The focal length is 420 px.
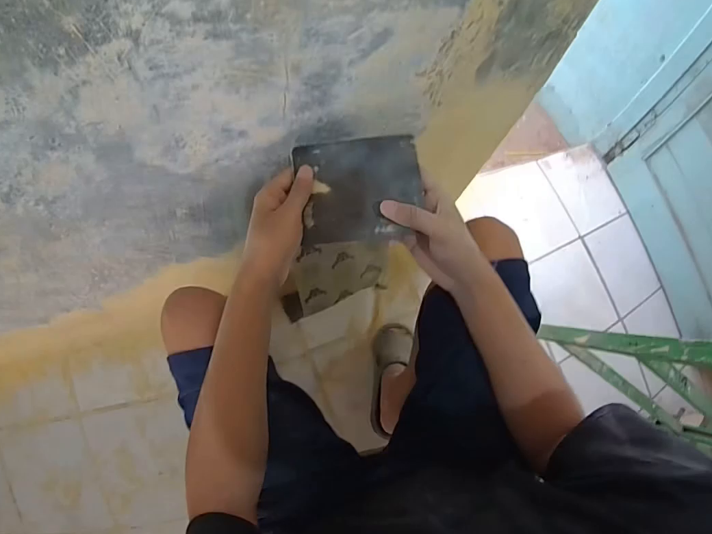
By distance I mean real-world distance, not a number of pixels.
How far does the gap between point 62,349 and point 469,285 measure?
38.36 inches

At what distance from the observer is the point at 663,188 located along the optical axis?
110.1 centimetres

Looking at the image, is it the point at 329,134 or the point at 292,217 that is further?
the point at 329,134

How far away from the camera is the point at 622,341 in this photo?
65.0 centimetres

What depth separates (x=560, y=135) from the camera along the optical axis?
164.1cm

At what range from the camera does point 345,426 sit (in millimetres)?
918

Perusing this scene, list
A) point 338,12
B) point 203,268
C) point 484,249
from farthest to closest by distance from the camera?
point 203,268 → point 484,249 → point 338,12

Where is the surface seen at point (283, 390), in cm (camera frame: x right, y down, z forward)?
(-9.2, 16.3, 52.8)

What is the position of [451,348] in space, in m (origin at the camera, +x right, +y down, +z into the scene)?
(0.120, 0.103, 0.516)

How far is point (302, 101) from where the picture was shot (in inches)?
16.33

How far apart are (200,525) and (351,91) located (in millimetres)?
480

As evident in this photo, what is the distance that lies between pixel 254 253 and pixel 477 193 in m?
0.967

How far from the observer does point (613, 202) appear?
4.281ft

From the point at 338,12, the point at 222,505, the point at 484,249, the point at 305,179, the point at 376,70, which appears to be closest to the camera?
the point at 338,12

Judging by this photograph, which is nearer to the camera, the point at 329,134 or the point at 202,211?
the point at 329,134

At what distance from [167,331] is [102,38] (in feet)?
1.086

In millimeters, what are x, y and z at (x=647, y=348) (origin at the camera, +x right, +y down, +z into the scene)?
(478, 150, 565)

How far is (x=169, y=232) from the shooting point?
0.562 metres

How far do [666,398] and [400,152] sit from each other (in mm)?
1348

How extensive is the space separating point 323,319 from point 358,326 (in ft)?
0.289

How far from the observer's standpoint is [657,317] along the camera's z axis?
1170 mm

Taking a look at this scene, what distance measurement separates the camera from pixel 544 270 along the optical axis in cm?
115.7
